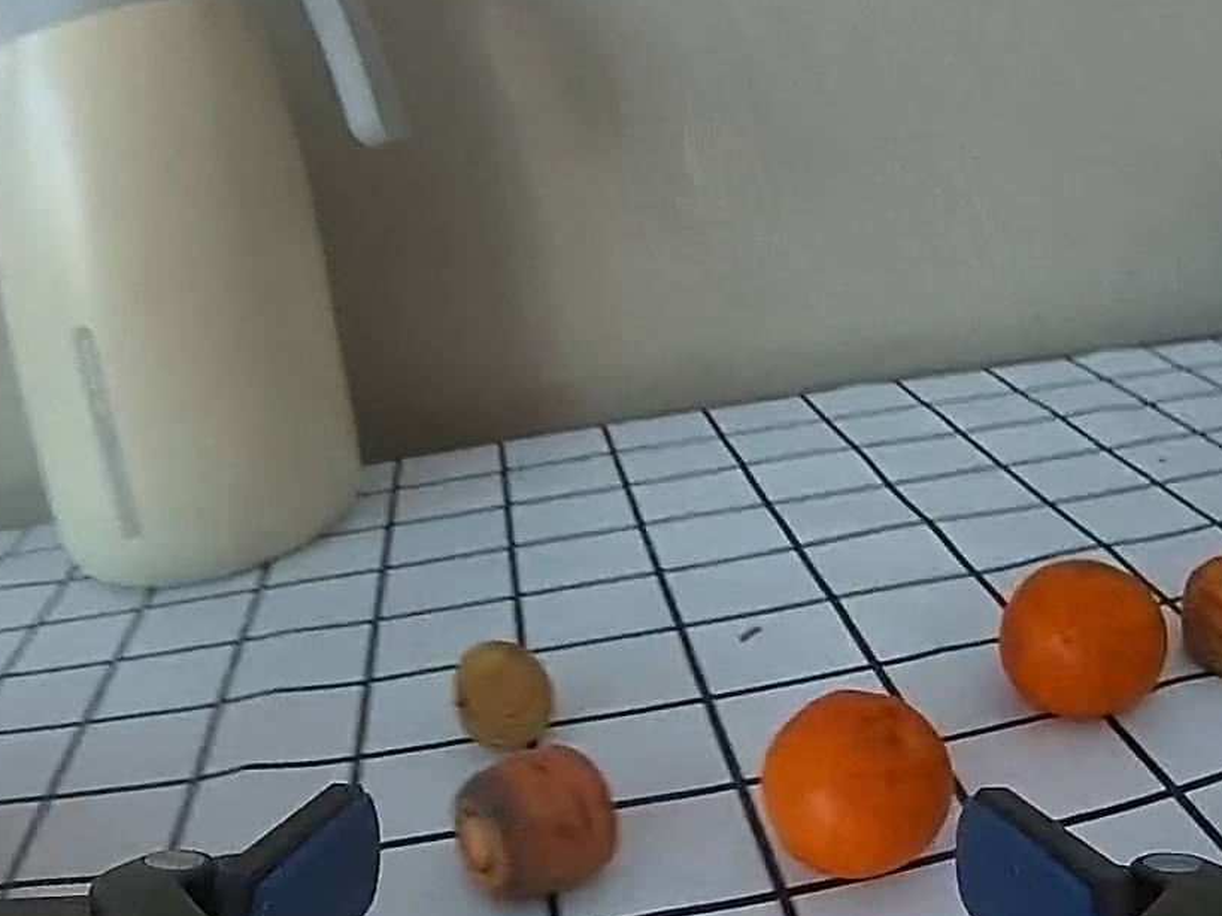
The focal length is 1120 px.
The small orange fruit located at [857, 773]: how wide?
Maybe 3.9 centimetres.
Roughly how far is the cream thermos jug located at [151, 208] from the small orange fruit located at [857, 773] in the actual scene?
They're about 31.1 centimetres apart.
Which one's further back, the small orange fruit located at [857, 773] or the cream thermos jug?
The cream thermos jug lies farther out.
